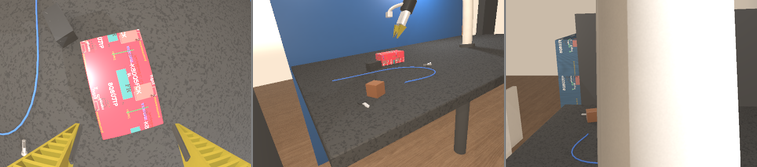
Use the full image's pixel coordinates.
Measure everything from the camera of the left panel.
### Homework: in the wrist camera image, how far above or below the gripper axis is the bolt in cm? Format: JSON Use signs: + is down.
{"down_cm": 12.2}

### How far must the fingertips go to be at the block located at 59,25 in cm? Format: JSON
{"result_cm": 17.3}

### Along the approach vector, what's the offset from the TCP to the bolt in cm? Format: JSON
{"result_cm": 5.3}

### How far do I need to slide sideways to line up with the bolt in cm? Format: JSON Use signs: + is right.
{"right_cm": -17.4}

